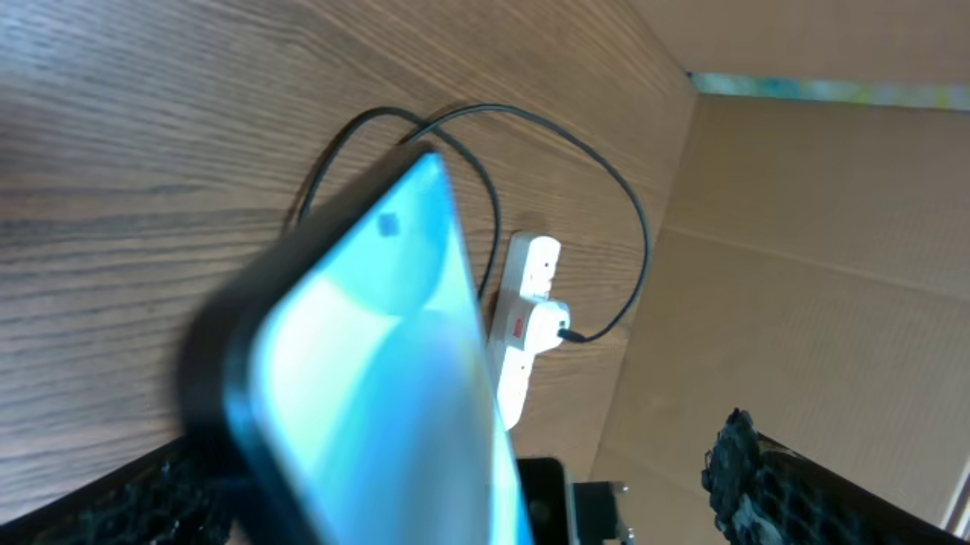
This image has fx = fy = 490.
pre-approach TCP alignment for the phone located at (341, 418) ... Left by 1.5 cm / up by 3.5 cm
